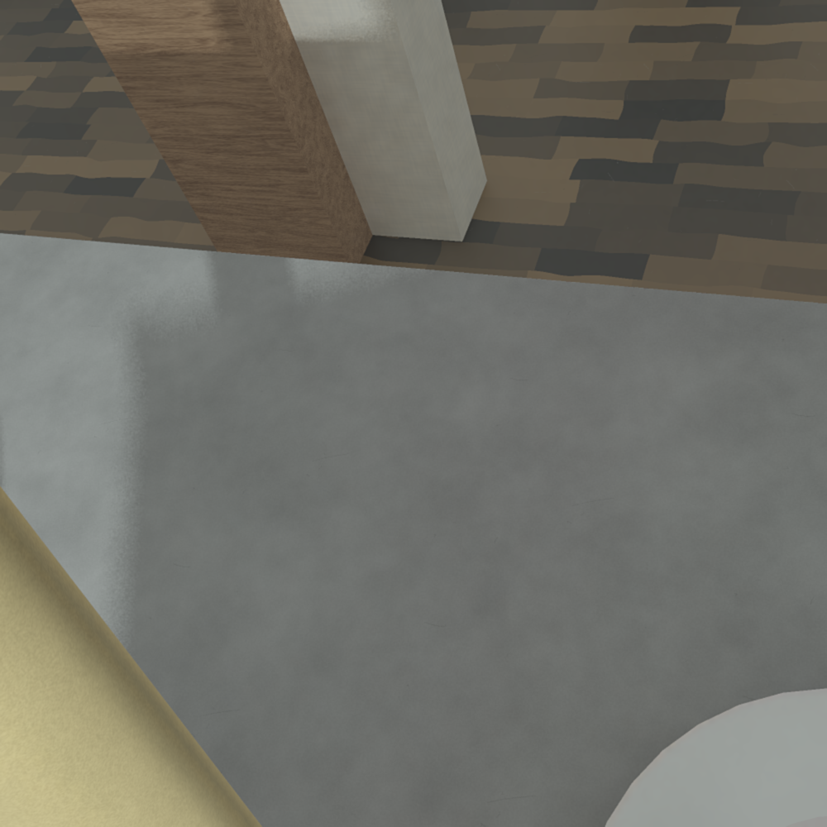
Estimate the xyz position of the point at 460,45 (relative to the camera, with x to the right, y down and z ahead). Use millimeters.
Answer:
(105, -829, 2262)

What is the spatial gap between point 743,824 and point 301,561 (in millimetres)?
250

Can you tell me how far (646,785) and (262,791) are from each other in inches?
7.02

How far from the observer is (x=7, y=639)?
135 millimetres

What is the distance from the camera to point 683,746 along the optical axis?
41.6cm

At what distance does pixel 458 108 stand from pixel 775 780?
5.094 ft

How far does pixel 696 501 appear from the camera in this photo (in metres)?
0.500

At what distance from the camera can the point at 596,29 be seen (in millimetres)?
2172

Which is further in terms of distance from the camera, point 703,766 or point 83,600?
point 703,766

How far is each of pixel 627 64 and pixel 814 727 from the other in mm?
1896

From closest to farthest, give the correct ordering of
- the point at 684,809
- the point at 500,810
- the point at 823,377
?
the point at 684,809, the point at 500,810, the point at 823,377

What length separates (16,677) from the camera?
13.8cm

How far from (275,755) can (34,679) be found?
0.361 metres

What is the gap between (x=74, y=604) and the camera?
15.4 cm

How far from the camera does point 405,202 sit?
186.0cm

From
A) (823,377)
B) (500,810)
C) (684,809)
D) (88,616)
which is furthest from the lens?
(823,377)

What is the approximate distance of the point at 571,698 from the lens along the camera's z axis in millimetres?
459

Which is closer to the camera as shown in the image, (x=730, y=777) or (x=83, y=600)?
(x=83, y=600)

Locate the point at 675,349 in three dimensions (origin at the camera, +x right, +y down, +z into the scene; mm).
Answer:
(145, -35, 555)

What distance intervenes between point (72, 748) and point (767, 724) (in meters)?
0.338

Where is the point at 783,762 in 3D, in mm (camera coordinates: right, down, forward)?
(151, 142, 410)

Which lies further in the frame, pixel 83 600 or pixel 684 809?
pixel 684 809

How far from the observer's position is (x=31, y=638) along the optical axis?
139mm
